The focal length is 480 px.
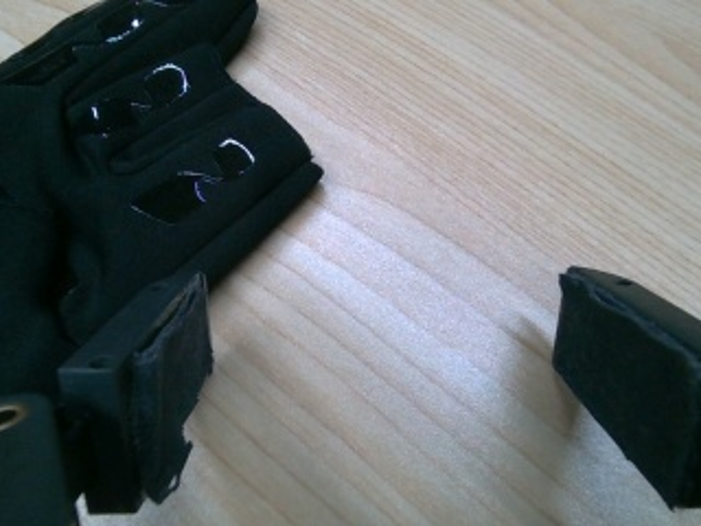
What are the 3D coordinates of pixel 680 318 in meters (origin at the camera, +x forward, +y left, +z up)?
(0.068, -0.046, -0.008)

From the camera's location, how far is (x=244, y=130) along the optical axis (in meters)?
0.120

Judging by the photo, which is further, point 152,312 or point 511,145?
point 511,145

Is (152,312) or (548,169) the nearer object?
(152,312)

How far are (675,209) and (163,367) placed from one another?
12.9 cm

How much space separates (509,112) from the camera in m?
0.139

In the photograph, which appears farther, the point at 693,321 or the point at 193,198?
the point at 193,198

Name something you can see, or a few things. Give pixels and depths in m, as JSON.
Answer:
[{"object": "glove", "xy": [9, 174], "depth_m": 0.114}]

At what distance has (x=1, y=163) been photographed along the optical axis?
11.4 centimetres

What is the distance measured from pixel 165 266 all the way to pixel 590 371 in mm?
83

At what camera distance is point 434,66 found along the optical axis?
14.7 centimetres

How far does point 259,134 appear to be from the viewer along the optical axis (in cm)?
11.9

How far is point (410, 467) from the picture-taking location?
3.73 inches

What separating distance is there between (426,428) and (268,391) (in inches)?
1.33

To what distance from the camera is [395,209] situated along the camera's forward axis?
12.3 centimetres

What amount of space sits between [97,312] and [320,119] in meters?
0.079

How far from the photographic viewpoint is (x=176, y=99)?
4.98 inches

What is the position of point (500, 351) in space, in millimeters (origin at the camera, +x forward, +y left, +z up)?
(106, -33, -20)
